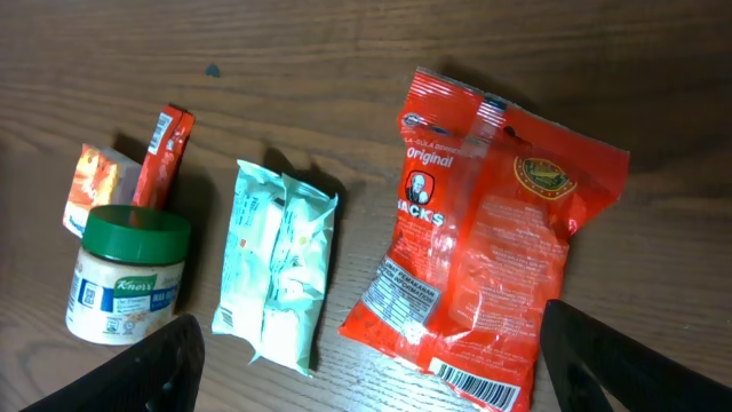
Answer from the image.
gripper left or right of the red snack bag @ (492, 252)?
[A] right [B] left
B
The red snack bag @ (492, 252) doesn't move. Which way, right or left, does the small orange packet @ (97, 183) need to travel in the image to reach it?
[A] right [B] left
A
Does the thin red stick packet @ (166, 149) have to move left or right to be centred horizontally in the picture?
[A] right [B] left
A
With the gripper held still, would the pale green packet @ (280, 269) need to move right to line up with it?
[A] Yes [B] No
A
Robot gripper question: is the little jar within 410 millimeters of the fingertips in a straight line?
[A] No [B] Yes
B
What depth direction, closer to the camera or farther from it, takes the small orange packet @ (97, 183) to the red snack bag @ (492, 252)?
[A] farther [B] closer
B
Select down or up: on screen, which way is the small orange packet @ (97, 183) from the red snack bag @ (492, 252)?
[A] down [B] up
B
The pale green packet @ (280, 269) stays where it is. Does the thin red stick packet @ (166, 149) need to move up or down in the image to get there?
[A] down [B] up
A
